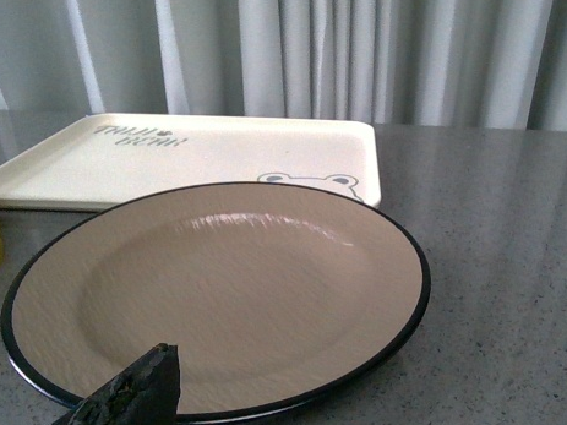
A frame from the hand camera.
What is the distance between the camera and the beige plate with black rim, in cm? 29.8
